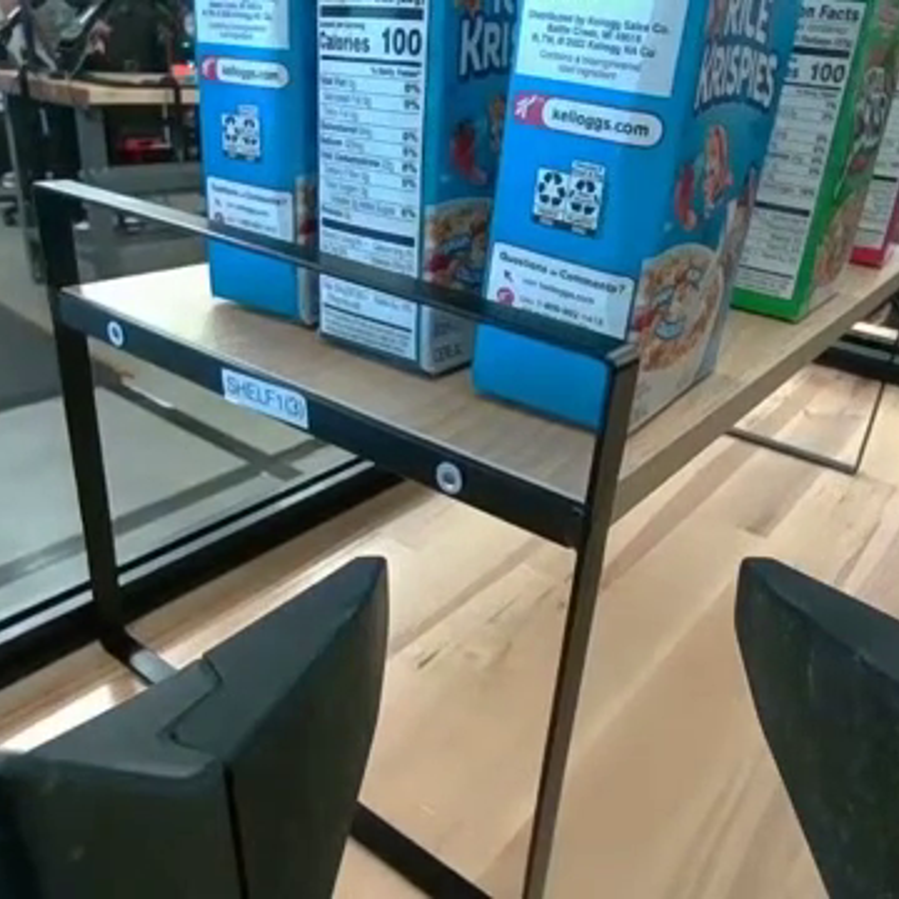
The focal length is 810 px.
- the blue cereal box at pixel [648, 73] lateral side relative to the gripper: right
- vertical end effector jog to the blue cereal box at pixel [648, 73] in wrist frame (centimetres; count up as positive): +7
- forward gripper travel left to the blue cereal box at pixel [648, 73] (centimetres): 7
